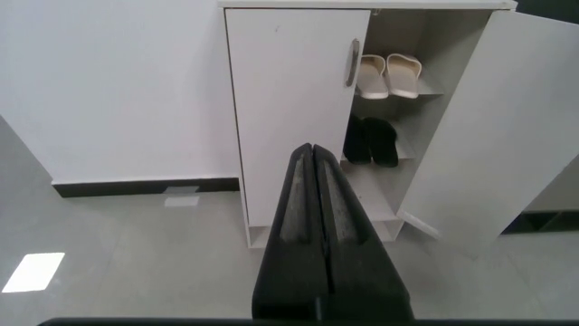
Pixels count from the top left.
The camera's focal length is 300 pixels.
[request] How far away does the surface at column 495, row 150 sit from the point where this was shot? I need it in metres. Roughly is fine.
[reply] 0.61m or so.
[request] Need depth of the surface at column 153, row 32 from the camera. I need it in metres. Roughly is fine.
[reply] Looks like 0.64m.
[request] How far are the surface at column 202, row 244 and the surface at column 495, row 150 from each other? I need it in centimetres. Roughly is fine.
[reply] ~83cm
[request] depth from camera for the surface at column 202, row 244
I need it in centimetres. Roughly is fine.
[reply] 93cm or so.
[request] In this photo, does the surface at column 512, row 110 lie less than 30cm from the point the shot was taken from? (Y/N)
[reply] N
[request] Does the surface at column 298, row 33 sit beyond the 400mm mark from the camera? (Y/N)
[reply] Y
